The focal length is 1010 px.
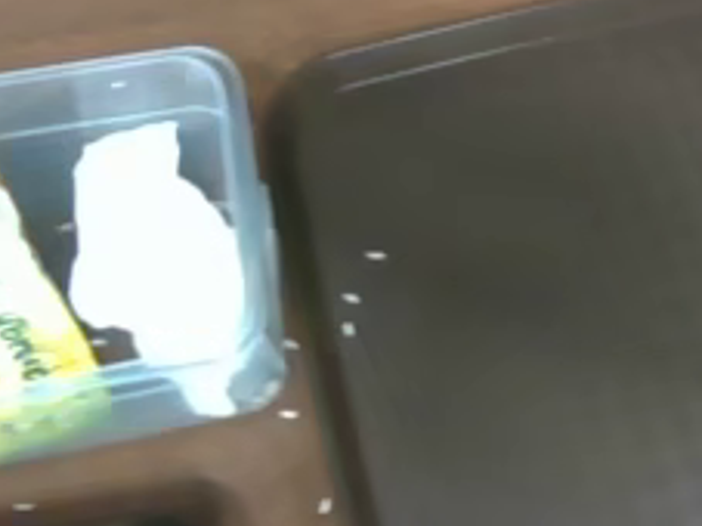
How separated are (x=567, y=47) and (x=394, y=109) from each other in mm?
93

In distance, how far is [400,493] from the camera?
1.398ft

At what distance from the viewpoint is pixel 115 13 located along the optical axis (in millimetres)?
552

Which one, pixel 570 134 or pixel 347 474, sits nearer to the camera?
pixel 347 474

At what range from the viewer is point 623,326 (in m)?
0.438

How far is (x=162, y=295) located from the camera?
17.32 inches

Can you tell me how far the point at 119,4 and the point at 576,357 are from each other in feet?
0.984

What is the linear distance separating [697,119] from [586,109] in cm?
5.5

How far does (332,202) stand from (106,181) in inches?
3.91

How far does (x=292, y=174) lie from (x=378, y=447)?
5.44 inches

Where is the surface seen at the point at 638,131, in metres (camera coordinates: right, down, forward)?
(0.140, -0.064, 0.475)

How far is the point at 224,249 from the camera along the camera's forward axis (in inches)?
17.10

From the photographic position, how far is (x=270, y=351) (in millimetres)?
415

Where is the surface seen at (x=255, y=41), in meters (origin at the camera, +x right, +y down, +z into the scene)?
(-0.045, -0.112, 0.533)

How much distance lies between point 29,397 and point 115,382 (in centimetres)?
4.0

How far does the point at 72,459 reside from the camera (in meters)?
0.458

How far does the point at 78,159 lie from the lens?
0.458 metres

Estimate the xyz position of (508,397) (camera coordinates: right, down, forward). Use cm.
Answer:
(6.9, 5.9, 43.4)

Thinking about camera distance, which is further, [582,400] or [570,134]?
[570,134]

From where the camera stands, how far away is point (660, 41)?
49.3 cm
